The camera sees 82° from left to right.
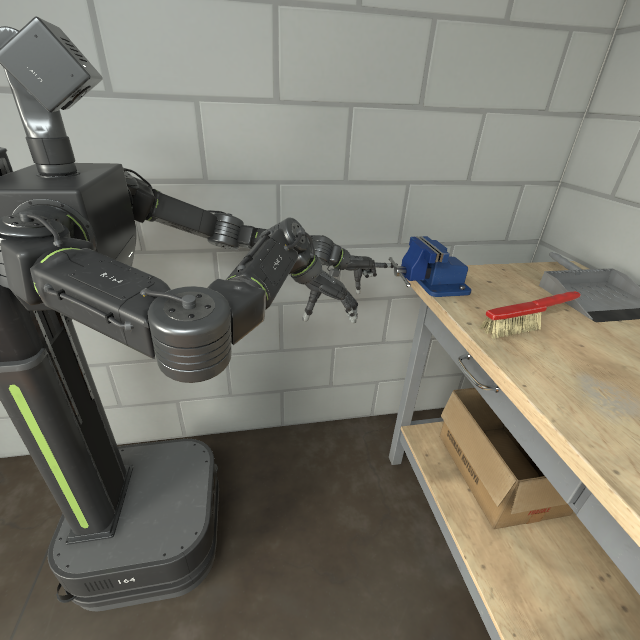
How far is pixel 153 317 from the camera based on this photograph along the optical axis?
1.350 feet

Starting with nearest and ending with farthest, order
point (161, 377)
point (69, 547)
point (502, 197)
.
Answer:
1. point (69, 547)
2. point (502, 197)
3. point (161, 377)

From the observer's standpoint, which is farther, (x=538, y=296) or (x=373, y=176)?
(x=373, y=176)

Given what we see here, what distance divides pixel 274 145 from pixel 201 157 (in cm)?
22.4

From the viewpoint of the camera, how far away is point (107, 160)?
1074mm

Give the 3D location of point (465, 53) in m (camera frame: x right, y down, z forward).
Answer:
(0.434, -0.796, 1.100)

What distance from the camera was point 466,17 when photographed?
1.055 m

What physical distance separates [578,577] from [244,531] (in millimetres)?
1051

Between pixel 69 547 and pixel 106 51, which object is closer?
pixel 106 51

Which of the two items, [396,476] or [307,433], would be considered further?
[307,433]

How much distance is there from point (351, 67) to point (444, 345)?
854mm

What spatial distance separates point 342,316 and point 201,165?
0.752 m

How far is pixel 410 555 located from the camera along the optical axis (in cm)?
129.9

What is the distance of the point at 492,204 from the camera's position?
4.503ft

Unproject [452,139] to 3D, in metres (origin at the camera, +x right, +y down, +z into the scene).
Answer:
(0.440, -0.599, 1.223)

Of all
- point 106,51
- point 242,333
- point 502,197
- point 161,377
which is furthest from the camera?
point 161,377

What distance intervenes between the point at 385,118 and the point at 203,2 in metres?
0.573

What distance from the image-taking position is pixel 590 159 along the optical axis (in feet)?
4.106

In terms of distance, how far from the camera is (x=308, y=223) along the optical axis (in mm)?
1282

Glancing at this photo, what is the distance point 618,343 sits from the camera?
870 mm

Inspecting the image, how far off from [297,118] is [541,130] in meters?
0.842

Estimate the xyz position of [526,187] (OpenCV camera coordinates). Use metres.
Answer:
(0.764, -0.490, 1.362)

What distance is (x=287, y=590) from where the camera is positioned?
119.3cm
